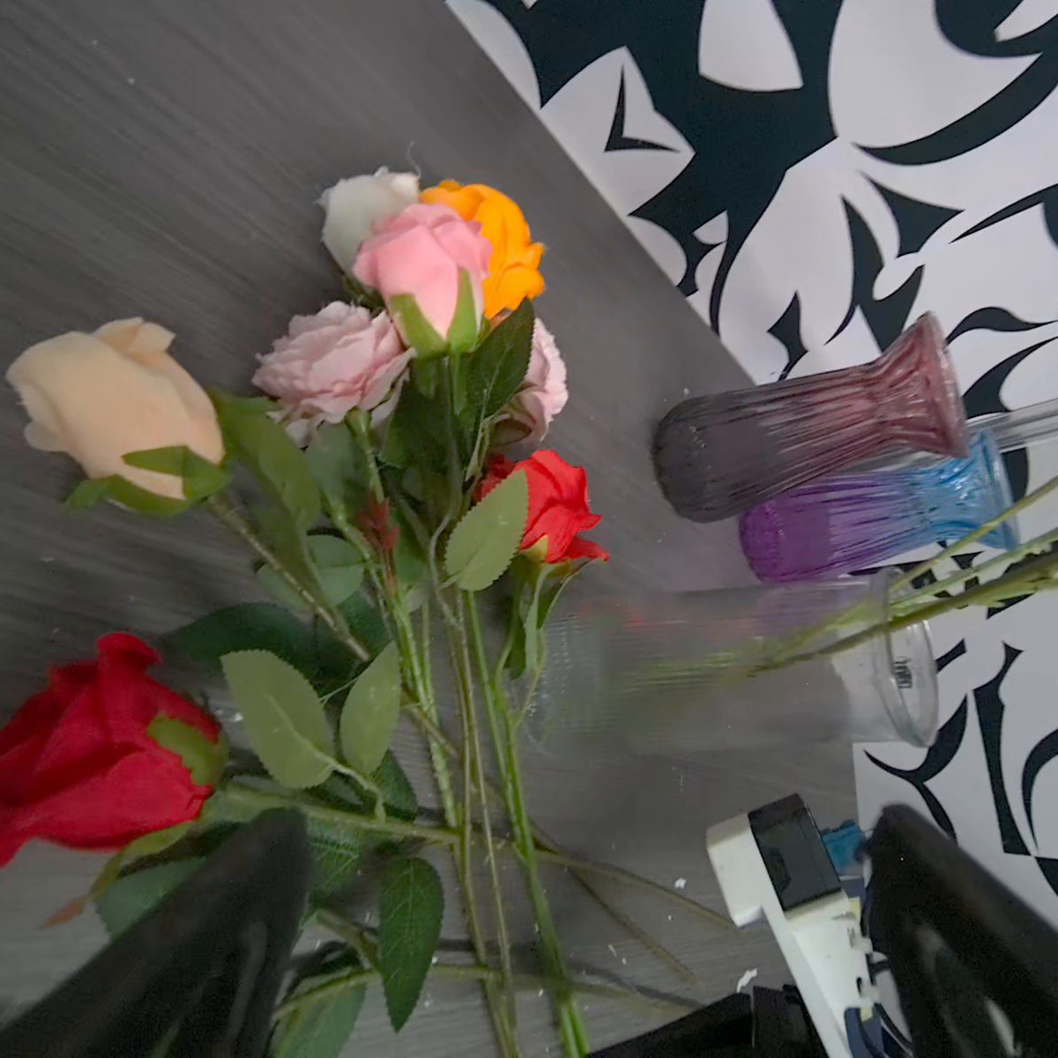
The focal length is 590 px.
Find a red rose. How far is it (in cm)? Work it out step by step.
Pixel: (79, 777)
Edge pixels: (49, 684), (115, 850)
Size in the image = √((115 − 49)² + (850 − 684)²) = 179 px
Real size ≈ 4.7 cm
Depth = focal length × real size / size in the image = 590 × 4.7 / 179 = 15.5 cm
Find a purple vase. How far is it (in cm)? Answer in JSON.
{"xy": [738, 446], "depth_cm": 46.3}
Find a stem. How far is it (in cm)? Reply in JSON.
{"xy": [220, 509], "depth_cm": 21.6}
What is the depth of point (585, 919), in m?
0.342
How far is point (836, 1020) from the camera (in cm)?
22.5
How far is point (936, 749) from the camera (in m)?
0.719
